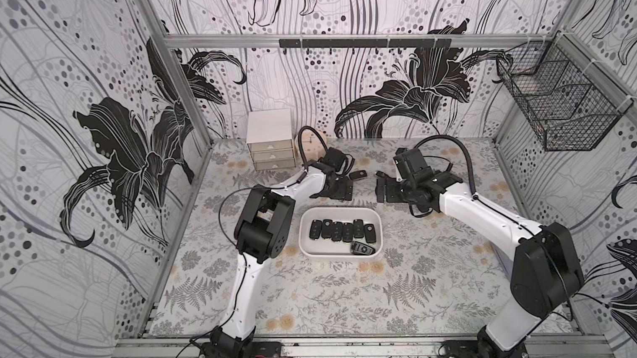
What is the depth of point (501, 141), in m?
1.246
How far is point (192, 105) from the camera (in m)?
1.106
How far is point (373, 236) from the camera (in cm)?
95.1
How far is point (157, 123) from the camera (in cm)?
93.8
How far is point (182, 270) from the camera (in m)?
0.906
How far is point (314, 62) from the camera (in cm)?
101.7
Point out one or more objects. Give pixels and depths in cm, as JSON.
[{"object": "silver black bmw key", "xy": [357, 247], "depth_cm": 92.6}]
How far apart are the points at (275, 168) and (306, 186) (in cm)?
44.9
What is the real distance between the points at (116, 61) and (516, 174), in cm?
132.7
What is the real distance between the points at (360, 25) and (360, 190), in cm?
53.4
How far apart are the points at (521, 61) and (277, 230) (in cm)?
94.3
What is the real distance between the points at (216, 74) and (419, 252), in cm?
88.1
